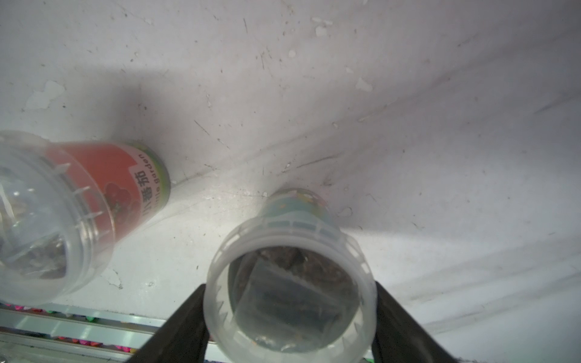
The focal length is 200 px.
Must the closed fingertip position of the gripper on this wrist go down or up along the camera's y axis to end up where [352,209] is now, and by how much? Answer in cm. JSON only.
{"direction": "up", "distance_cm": 3.1}

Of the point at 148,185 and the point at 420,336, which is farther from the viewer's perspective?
the point at 148,185

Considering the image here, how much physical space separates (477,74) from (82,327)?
0.360m

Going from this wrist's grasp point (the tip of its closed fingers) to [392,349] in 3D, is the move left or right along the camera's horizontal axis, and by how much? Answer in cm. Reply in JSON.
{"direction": "right", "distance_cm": 3.7}

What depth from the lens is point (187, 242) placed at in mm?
153

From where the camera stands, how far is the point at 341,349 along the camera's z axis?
0.079m

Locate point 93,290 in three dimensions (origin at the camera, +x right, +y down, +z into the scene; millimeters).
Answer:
(-166, 92, 175)

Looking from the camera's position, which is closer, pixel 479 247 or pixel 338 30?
pixel 338 30

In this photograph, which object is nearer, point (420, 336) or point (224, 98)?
point (420, 336)

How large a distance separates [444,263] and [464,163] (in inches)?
2.54

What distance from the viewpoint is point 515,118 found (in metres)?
0.112

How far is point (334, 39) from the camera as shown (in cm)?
11.0

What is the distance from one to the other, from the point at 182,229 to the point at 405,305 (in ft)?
0.567

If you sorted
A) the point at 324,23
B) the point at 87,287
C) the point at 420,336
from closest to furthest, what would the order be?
the point at 420,336
the point at 324,23
the point at 87,287

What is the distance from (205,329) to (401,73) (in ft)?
0.499

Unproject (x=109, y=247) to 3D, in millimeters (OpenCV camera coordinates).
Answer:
(-80, 30, 92)

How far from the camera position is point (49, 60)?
12.6 centimetres

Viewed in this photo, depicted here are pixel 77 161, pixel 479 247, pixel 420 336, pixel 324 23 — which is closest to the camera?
pixel 420 336

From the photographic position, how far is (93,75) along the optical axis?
126 millimetres

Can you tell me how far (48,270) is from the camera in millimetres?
88

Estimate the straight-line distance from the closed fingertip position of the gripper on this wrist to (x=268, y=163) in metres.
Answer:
0.070

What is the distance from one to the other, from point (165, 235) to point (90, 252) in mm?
70

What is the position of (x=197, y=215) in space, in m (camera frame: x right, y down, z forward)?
(-0.064, 0.025, 0.146)

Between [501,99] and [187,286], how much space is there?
0.238 meters

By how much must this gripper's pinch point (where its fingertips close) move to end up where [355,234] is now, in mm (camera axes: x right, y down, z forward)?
(46, -14, 44)

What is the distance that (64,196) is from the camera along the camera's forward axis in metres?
0.077

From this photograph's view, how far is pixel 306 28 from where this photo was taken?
110mm
